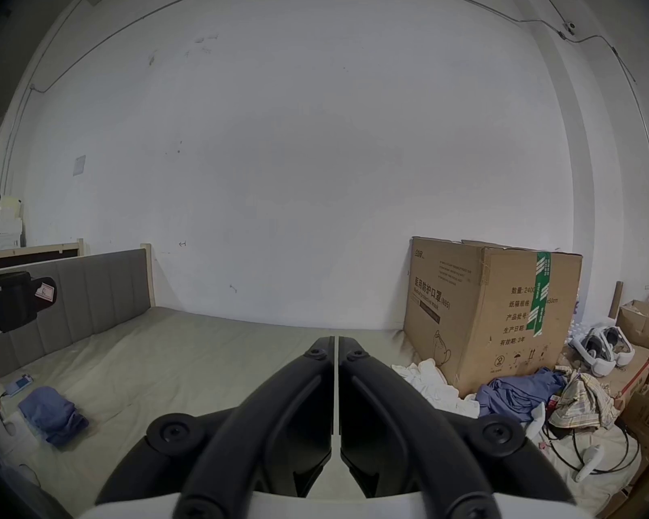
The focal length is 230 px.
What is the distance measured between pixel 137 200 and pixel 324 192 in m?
1.214

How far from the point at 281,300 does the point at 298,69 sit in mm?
1304

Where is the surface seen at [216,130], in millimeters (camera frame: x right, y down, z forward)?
(-619, -717, 1076)

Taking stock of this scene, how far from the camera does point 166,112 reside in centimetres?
106.5

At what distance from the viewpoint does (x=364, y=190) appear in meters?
1.092

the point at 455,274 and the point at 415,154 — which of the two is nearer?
the point at 455,274

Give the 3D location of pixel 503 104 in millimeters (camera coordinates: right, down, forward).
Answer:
(1177, -1012, 964)

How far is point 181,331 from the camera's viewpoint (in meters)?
0.948

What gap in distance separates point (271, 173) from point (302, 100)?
44.7cm

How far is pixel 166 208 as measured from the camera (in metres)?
1.146

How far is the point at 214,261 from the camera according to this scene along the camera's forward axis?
117.2 cm

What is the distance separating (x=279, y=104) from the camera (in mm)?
1047

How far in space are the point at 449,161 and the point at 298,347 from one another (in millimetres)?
1206

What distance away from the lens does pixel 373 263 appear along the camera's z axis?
3.743 ft

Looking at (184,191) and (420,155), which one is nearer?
(420,155)

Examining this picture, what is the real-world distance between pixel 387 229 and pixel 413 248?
162mm

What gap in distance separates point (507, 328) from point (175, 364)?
1113mm

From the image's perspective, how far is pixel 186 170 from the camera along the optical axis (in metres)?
1.112

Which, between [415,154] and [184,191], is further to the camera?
[184,191]

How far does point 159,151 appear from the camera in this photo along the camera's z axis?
1.101m

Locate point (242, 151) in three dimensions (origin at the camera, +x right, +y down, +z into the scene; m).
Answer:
(-0.441, -0.569, 1.088)
